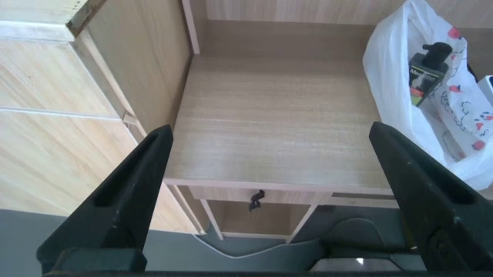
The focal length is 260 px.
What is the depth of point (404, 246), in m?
1.055
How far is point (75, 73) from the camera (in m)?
0.303
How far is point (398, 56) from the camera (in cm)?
42.3
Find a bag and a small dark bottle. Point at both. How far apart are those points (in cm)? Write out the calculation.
Bag: at (447, 126), depth ≈ 47.8 cm
Small dark bottle: at (428, 68), depth ≈ 45.5 cm
Offset across the image ≈ 11.5 cm
Depth offset = 47.8 - 45.5 = 2.3 cm
Total distance = √(offset across the image² + depth offset²) = √(11.5² + 2.3²) = 11.7 cm
